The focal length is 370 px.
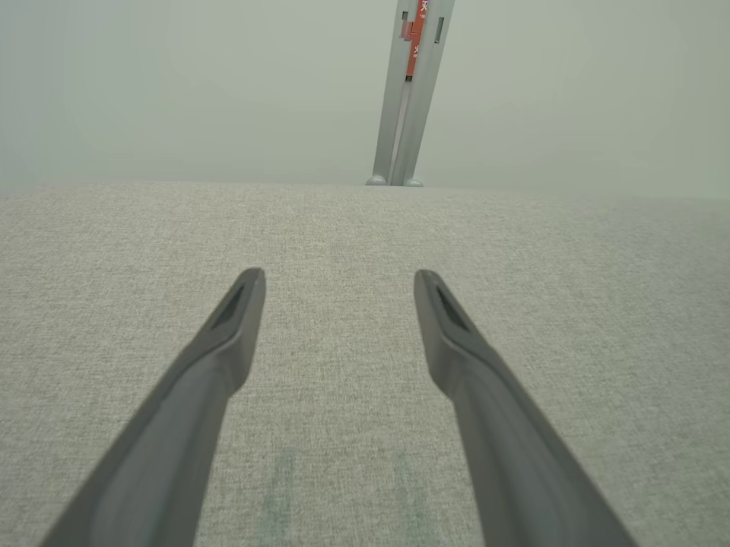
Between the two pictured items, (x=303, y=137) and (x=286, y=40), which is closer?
(x=286, y=40)

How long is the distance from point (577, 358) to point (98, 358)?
255 millimetres

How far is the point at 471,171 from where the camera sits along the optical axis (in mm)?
714

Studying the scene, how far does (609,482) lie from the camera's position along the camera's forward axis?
0.550ft

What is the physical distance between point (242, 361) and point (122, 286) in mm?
179

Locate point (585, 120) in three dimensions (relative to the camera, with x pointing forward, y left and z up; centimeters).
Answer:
(68.7, -39.5, 27.6)

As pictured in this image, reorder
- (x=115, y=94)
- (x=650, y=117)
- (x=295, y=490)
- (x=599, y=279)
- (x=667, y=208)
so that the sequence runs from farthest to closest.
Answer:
(x=650, y=117), (x=115, y=94), (x=667, y=208), (x=599, y=279), (x=295, y=490)

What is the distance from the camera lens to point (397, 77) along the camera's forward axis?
586mm

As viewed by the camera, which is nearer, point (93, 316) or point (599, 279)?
point (93, 316)

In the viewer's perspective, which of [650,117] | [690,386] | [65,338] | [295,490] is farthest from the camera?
[650,117]

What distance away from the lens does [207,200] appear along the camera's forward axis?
311mm

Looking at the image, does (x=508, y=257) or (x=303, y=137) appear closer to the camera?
(x=508, y=257)

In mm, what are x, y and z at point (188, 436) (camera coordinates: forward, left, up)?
(61, 30, -28)

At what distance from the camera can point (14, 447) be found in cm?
13.7

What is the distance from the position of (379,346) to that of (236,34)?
0.527 m

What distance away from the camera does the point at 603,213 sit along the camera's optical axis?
38.8 cm

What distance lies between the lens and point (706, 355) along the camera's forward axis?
0.771ft

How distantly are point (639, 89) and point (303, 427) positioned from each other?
816mm

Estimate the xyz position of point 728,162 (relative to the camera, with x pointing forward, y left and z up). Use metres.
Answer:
(0.815, -0.771, 0.235)

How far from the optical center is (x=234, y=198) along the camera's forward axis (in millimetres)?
322

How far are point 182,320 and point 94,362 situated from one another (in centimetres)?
4.6

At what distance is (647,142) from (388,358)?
81.8 cm

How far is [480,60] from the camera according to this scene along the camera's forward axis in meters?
0.587
